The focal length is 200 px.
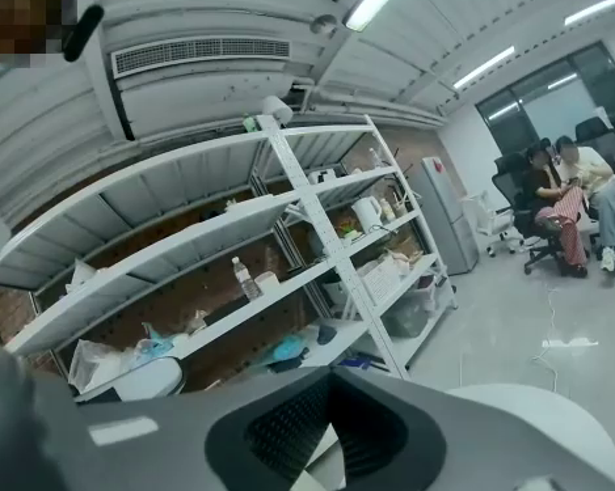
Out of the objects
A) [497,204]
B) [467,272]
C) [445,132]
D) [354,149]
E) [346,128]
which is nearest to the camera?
[346,128]

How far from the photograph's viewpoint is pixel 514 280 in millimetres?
1243

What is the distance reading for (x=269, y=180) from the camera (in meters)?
1.752

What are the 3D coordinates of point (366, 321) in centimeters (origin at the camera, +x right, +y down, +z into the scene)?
(33.6, 43.6, 104.7)

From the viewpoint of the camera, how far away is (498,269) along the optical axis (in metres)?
1.575

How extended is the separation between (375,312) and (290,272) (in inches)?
21.95

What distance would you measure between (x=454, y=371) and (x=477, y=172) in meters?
4.437

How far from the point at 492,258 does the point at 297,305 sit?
95.87 inches

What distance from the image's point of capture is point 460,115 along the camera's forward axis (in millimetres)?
3216

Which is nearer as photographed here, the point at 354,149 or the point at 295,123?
the point at 295,123

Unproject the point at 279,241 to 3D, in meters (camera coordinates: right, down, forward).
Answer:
(-0.223, -0.033, 1.616)

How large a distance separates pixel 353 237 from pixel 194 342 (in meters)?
1.037

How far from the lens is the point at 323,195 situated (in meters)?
1.471

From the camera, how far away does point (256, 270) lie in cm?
154.7

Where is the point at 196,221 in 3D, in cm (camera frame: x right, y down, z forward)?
(-85.7, -19.4, 145.9)

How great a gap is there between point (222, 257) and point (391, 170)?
150.7cm

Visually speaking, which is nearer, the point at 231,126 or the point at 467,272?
the point at 231,126

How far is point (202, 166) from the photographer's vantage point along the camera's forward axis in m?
1.128

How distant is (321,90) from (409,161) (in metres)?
1.923

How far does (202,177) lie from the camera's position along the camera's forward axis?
1.228 m

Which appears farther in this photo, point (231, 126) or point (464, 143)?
point (464, 143)

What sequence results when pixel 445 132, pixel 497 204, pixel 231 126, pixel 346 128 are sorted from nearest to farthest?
pixel 346 128
pixel 231 126
pixel 497 204
pixel 445 132

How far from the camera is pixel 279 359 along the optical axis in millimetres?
885
